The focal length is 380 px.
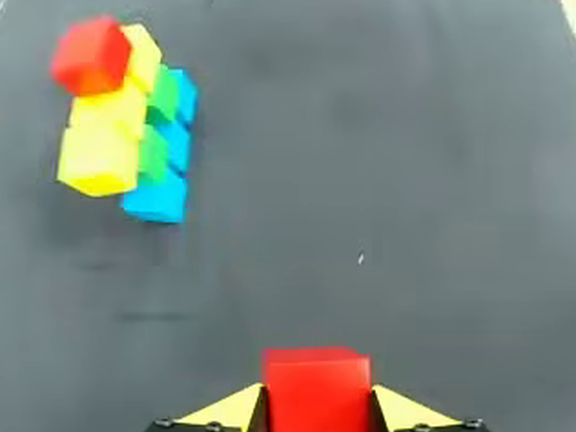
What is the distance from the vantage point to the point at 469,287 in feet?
0.737

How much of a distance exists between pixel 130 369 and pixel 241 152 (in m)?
0.172

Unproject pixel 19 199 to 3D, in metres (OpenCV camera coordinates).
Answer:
(-0.243, -0.020, 0.285)

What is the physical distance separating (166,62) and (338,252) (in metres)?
0.209

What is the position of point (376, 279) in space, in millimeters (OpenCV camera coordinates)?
(55, 40, 234)

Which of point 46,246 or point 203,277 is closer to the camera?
point 203,277

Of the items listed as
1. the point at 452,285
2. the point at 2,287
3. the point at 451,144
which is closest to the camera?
the point at 452,285

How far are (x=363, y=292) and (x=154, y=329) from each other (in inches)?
5.64

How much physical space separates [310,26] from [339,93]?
0.232ft

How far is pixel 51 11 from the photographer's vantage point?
0.342 meters

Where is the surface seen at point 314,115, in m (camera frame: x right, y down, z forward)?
(0.018, -0.071, 0.264)

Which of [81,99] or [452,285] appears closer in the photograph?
[81,99]

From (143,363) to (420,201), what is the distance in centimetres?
21.9

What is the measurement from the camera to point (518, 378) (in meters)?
0.206

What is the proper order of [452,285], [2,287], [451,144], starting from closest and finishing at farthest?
[452,285] < [451,144] < [2,287]

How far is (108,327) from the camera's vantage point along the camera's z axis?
0.816 feet

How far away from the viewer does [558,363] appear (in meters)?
0.203

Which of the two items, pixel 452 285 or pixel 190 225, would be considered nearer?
pixel 452 285

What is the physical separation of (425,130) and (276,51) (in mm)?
129

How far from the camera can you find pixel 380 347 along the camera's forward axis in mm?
224

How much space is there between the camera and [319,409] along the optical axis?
10.4 centimetres

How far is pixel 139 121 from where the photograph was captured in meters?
0.198

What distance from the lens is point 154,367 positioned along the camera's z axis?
23.9 cm
